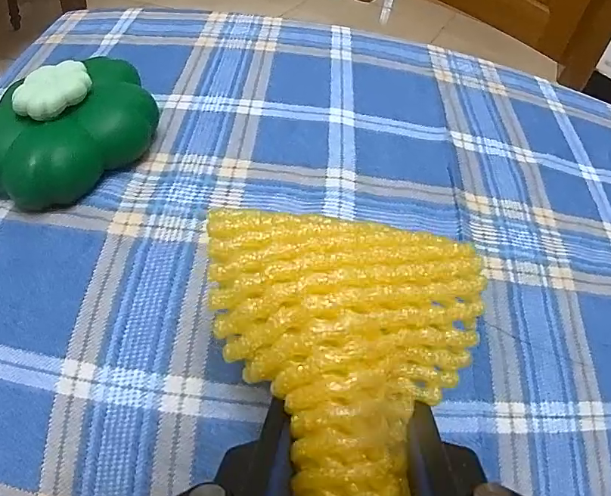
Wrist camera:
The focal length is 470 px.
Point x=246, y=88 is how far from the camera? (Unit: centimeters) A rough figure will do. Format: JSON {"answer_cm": 24}
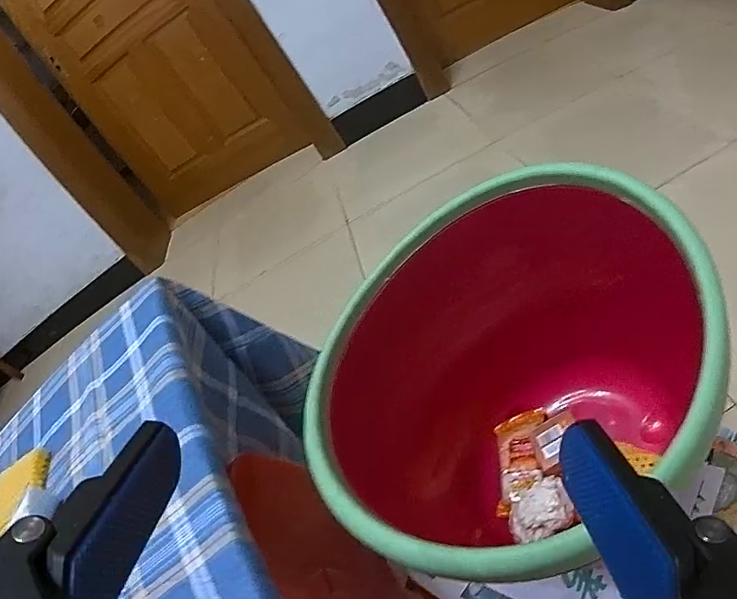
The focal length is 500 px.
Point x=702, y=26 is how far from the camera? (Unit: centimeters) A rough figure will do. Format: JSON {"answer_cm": 125}
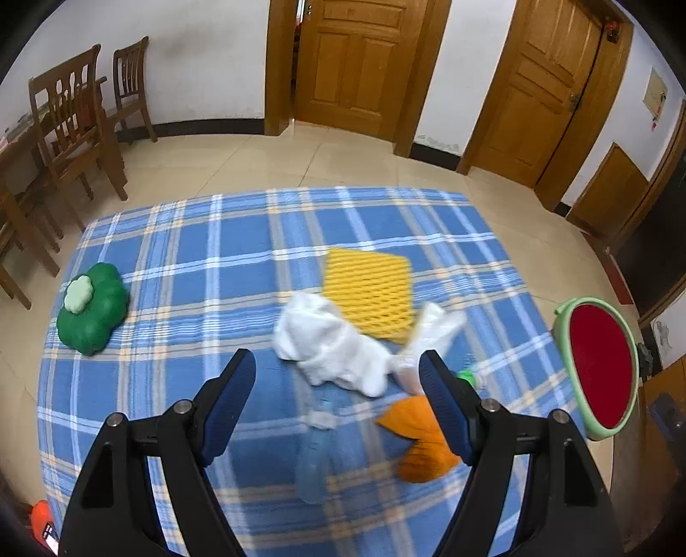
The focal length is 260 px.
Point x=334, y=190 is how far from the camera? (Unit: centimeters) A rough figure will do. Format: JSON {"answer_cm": 31}
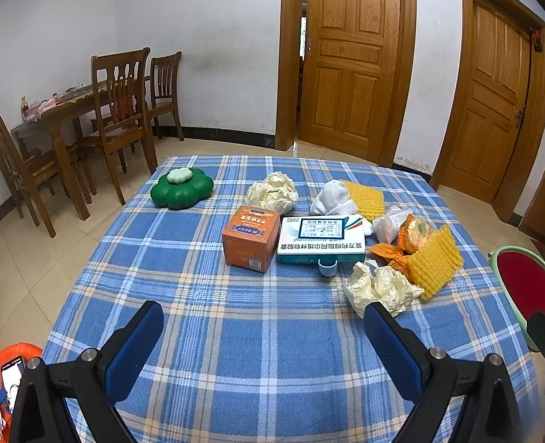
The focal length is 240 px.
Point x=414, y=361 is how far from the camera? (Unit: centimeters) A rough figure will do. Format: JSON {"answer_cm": 6}
